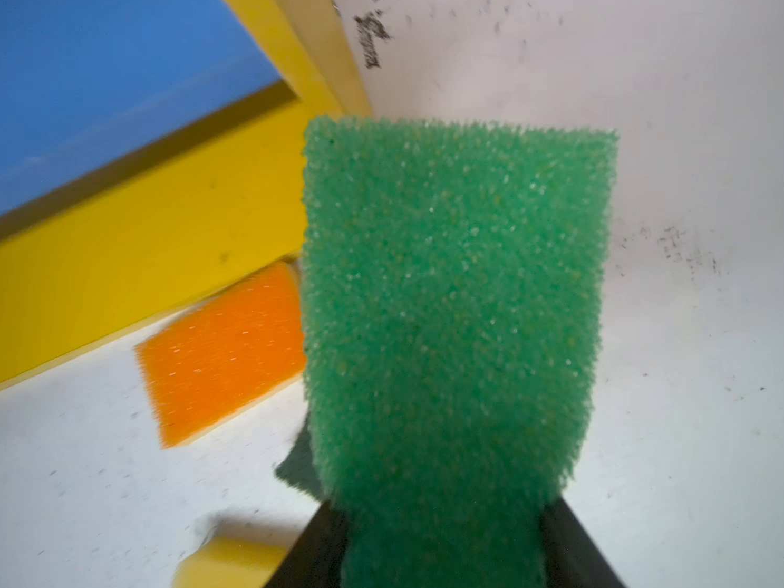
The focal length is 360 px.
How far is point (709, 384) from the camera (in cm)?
20.6
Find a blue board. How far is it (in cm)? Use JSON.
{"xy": [85, 62], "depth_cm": 11.7}
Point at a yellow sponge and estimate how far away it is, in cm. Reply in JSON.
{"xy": [222, 576], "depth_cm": 20.2}
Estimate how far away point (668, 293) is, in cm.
21.7
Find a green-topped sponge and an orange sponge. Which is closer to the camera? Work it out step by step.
Green-topped sponge: pixel (458, 231), depth ≈ 7.3 cm
Orange sponge: pixel (222, 357), depth ≈ 22.9 cm
Depths: 7.3 < 22.9
Closer to the camera: green-topped sponge
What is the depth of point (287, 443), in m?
0.235
